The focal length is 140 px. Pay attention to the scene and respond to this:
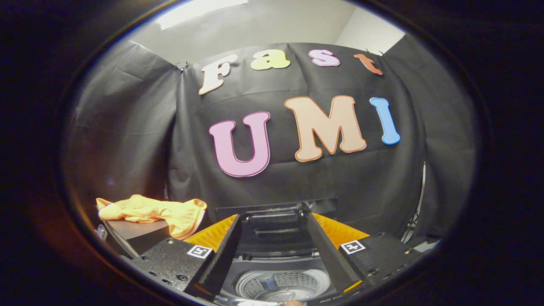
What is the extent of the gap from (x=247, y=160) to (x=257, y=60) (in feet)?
2.209

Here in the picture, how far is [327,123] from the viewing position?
0.585 m

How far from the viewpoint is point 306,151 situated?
59.0 cm

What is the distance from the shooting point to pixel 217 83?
654 millimetres

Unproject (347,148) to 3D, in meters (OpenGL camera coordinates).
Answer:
(0.330, 0.055, -0.572)

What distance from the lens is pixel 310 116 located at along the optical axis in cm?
59.4

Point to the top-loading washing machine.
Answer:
(272,259)

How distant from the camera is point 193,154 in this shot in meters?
0.648

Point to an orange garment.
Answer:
(158, 212)

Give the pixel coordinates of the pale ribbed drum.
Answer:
(282, 287)

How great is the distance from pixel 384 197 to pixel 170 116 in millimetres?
1337

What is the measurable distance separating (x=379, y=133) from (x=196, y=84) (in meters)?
1.121

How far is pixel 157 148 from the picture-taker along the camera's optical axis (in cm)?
53.2

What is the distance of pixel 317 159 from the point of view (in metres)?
0.593

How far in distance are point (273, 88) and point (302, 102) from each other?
0.561 ft

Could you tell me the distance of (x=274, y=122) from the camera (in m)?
0.615

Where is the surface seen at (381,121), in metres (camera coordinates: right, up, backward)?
(0.562, 0.225, -0.550)
